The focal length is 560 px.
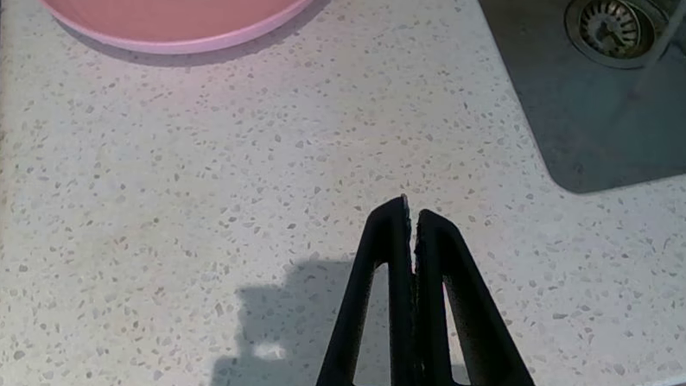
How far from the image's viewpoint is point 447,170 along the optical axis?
0.30m

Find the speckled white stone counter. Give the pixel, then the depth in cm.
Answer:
(230, 227), 28.2 cm

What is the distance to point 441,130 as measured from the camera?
12.23 inches

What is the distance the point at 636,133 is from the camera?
23.05 inches

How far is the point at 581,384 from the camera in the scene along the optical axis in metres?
0.25

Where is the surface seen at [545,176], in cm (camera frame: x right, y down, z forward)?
(10.7, -0.8, 29.8)

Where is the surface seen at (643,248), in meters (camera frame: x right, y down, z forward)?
(0.151, 0.028, 0.278)

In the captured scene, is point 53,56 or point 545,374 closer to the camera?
point 545,374

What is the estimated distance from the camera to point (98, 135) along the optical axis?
1.011ft

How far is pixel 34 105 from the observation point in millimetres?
317

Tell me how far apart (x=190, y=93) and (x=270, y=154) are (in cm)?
6.1

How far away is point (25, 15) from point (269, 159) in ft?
0.59

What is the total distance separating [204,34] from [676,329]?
0.30 m

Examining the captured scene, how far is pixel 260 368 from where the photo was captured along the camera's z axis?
0.25 metres

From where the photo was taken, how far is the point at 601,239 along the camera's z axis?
0.28 m

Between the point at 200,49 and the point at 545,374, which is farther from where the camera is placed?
the point at 200,49

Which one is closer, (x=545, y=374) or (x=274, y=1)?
(x=545, y=374)

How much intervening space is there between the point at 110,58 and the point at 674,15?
62.5 centimetres
